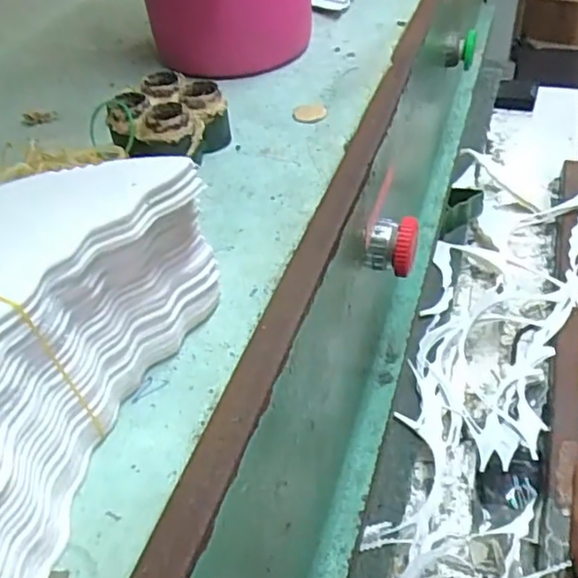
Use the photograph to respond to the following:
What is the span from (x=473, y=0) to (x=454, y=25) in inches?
2.09

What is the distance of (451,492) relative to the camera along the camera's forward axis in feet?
1.730

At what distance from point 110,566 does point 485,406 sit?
47.0 cm

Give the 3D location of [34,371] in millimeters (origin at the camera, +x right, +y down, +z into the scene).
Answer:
(-75, 25, 182)

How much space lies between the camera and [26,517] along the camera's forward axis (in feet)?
0.568

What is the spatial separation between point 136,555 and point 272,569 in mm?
205

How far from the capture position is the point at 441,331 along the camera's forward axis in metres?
0.626

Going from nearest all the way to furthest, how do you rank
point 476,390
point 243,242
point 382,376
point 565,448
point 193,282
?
point 193,282 < point 243,242 < point 382,376 < point 565,448 < point 476,390

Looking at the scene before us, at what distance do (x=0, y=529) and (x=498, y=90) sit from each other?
1093 millimetres

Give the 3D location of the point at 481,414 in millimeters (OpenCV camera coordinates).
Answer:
(182, 118, 578)

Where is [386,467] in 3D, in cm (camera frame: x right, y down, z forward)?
(8.4, 15.3, 52.3)

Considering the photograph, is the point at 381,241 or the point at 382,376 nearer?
the point at 381,241

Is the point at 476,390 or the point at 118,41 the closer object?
the point at 118,41

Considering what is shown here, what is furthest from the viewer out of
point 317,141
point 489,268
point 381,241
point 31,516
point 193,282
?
point 489,268

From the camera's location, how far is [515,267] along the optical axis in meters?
0.704

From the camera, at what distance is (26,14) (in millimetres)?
594

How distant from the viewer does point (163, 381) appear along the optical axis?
233mm

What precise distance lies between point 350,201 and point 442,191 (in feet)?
1.211

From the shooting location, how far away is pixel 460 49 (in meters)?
0.617

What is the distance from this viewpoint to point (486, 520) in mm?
499

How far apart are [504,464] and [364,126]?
33.0 centimetres

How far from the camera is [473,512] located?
0.510 meters

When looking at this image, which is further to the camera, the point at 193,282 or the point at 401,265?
the point at 401,265
